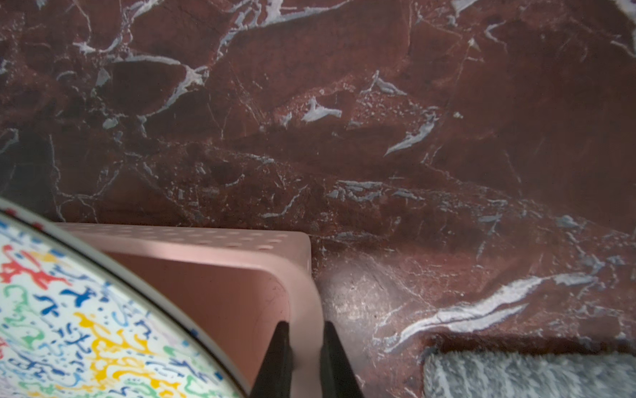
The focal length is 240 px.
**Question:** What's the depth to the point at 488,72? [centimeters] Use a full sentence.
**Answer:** In this image, the depth of the point at 488,72 is roughly 15.1 cm.

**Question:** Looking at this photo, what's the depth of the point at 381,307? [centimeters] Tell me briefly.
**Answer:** The point at 381,307 is at a depth of 16.6 cm.

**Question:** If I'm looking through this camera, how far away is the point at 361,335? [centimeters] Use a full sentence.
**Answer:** Along the camera's viewing axis, the point at 361,335 is 16.8 cm out.

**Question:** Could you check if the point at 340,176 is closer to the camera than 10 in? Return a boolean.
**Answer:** True

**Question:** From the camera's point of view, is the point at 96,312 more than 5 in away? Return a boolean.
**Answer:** False

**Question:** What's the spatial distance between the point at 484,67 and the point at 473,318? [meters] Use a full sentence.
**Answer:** The distance of the point at 484,67 from the point at 473,318 is about 0.145 m.

